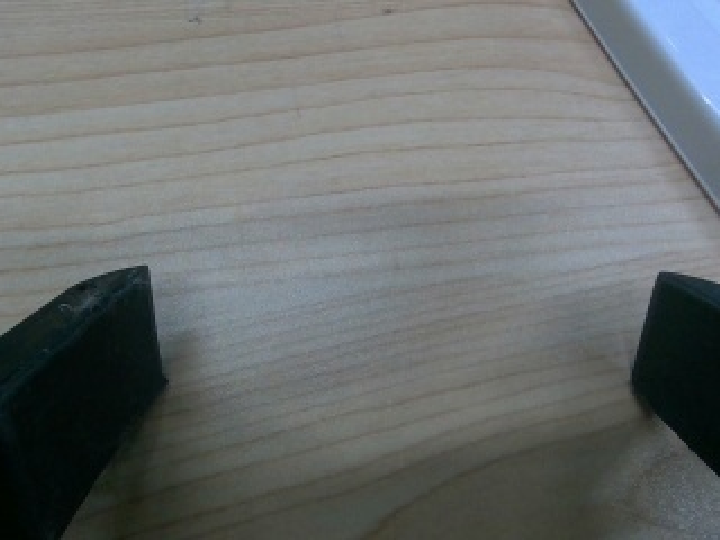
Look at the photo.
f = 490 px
(1) What is the depth value of point <293, 235>? Answer in centimeters.
Solution: roughly 10.9 centimetres
(2) Say the depth of point <516, 295>. Answer in centimeters.
Solution: roughly 10.4 centimetres
(3) What's the camera's distance to point <136, 401>? Answer in centimeters.
Solution: roughly 7.7 centimetres
(4) i need the depth for point <340, 480>
Answer in centimeters.
Solution: roughly 8.8 centimetres
